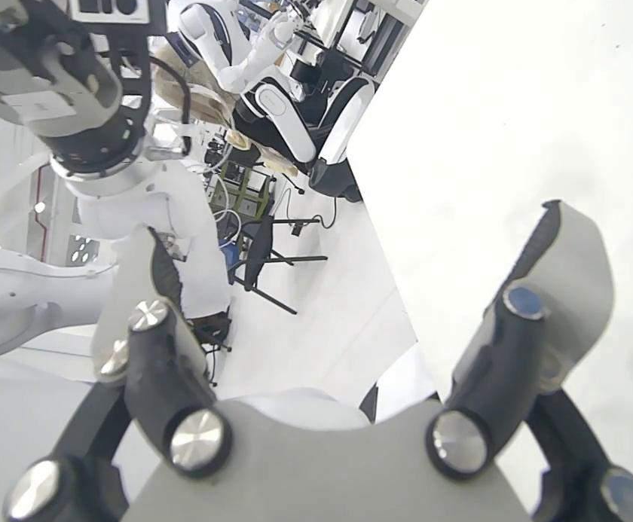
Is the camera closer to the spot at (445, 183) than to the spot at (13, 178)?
yes

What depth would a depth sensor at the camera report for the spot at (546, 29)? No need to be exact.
The camera is 24 cm from the spot at (546, 29).

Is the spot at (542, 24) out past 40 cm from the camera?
no

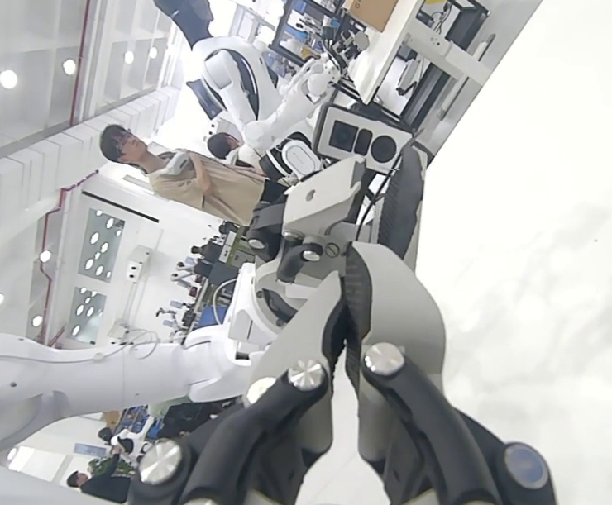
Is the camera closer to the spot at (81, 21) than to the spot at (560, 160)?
no

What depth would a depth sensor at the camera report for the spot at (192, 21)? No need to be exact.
The camera is 164 cm from the spot at (192, 21).

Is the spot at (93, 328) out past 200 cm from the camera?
yes

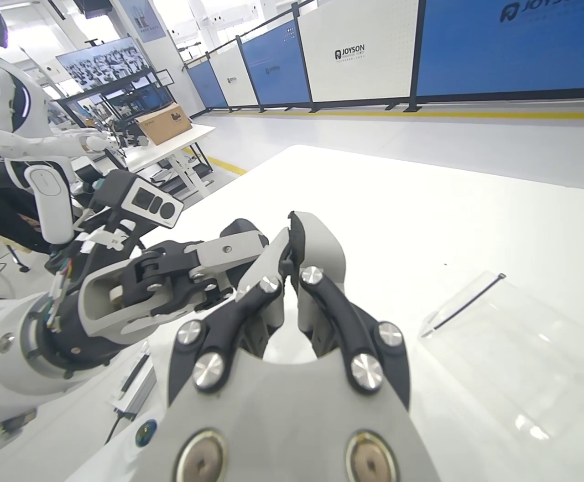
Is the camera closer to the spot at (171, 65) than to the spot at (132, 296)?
no

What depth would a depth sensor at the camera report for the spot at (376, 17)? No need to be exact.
The camera is 175 cm from the spot at (376, 17).

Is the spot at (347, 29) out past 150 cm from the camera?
yes

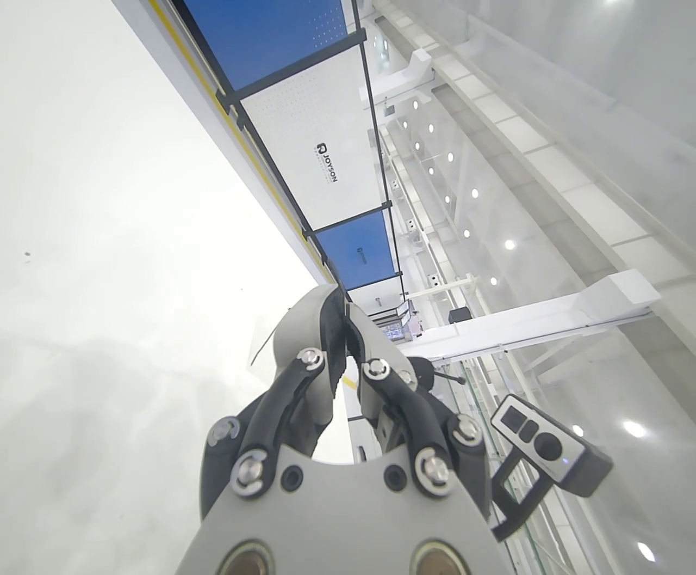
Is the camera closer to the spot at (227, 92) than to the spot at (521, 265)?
yes

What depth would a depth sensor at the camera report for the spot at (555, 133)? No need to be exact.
The camera is 358 cm from the spot at (555, 133).

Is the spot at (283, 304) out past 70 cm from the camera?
no

